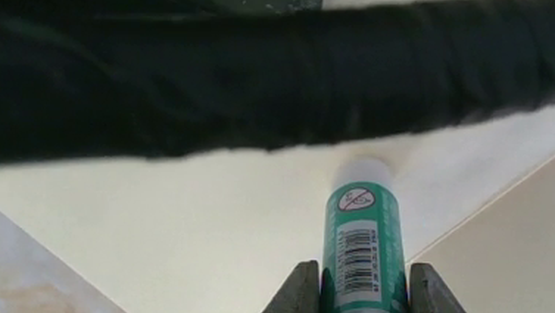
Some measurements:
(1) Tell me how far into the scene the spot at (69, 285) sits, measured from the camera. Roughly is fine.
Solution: 20 centimeters.
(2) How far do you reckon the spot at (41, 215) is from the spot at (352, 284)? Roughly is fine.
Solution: 10 centimeters.
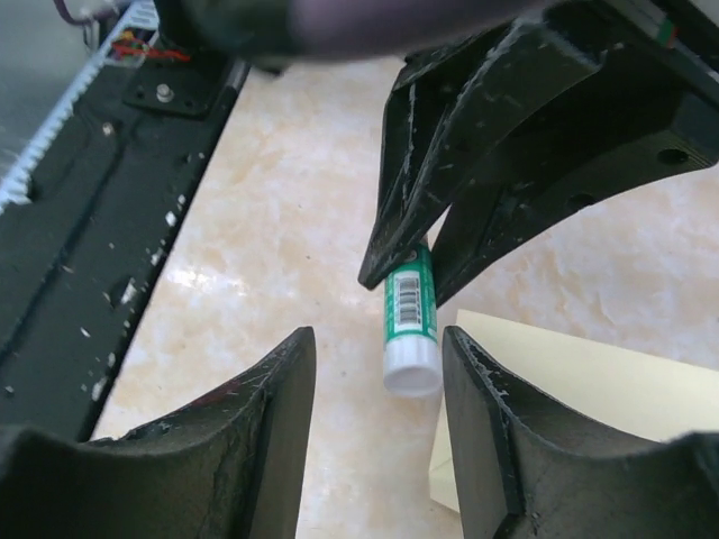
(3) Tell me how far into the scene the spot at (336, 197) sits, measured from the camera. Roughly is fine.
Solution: 38 centimeters.
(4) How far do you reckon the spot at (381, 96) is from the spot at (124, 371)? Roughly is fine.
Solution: 30 centimeters.
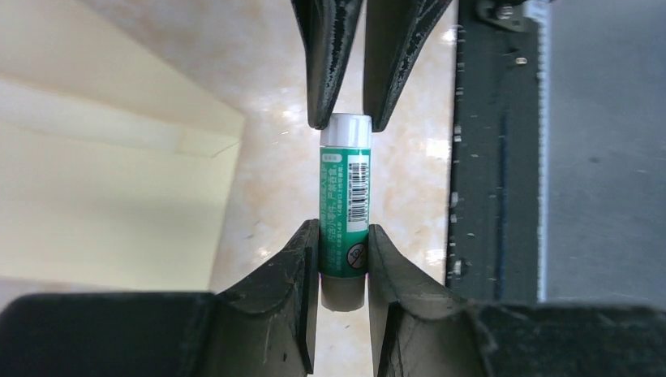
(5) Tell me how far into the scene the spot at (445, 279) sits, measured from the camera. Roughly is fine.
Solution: 32 centimeters.
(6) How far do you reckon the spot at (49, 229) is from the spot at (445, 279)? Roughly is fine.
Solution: 30 centimeters.
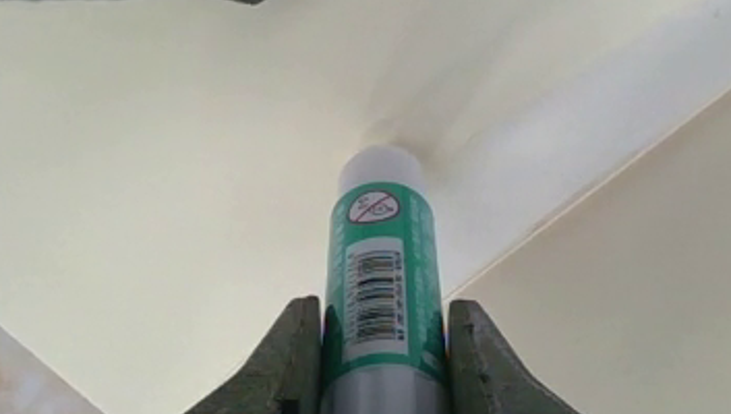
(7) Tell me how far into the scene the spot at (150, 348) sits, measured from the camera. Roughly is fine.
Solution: 21 centimeters.
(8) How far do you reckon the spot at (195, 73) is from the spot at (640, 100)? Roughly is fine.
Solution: 9 centimeters.
